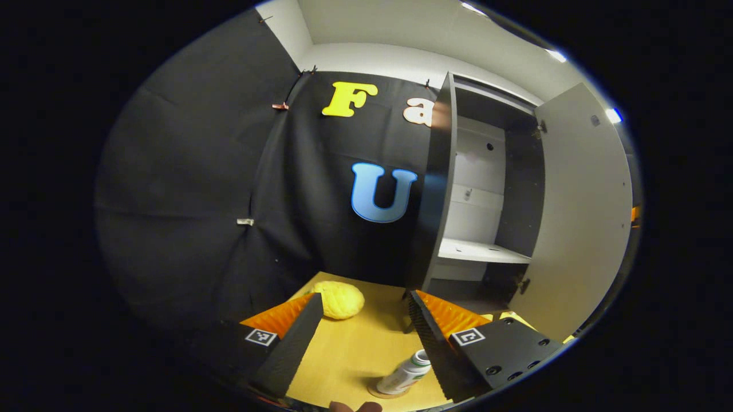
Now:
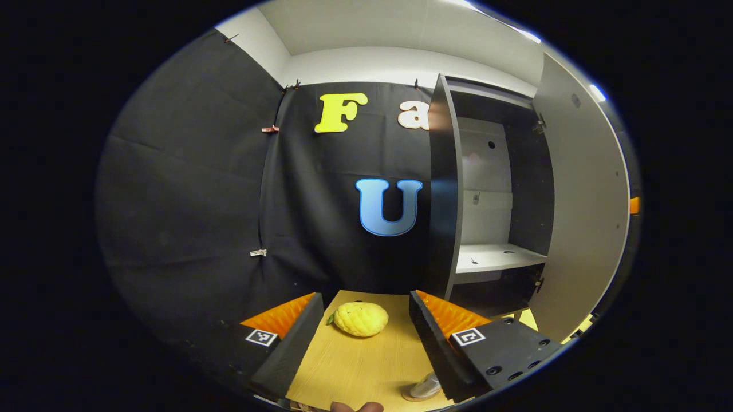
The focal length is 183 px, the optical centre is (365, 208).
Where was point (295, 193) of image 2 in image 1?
[292, 169]
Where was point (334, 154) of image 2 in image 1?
[337, 136]
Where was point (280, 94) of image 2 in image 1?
[296, 77]
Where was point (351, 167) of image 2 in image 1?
[350, 151]
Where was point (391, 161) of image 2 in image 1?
[391, 150]
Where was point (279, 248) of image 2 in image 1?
[266, 221]
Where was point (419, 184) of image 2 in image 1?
[414, 176]
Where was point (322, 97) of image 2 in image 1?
[335, 84]
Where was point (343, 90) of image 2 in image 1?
[356, 80]
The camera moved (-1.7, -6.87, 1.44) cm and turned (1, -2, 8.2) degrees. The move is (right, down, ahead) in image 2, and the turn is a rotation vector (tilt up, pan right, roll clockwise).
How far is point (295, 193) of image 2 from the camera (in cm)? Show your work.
In image 1: (292, 169)
Lens distortion: too large to triangulate
Estimated depth ≈ 82.8 cm
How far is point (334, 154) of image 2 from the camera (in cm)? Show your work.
In image 1: (337, 136)
Lens distortion: too large to triangulate
Estimated depth ≈ 83.1 cm
